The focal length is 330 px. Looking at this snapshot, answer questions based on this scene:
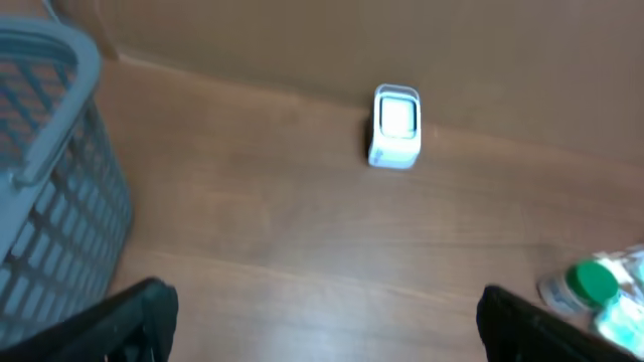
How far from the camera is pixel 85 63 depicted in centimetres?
28.9

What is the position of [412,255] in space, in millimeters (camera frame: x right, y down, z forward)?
(148, 123, 545)

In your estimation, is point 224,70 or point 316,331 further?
point 224,70

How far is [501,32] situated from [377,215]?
14.48 inches

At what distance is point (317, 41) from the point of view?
599 mm

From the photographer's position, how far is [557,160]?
0.721 metres

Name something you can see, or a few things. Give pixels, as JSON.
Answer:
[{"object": "grey mesh basket", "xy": [50, 181]}]

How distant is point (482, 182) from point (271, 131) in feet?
1.413

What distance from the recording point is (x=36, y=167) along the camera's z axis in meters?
0.233

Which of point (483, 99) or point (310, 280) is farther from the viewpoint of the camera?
point (483, 99)

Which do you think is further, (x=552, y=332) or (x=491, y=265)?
(x=491, y=265)

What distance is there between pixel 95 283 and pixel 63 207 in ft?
0.459

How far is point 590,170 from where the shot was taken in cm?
72.0

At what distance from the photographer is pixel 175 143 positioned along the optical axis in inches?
22.96

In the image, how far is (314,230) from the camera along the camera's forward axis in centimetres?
54.0

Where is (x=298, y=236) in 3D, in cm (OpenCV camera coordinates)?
(-4.0, 8.9, 52.9)

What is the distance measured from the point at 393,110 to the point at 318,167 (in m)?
0.173

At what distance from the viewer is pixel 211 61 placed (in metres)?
0.673
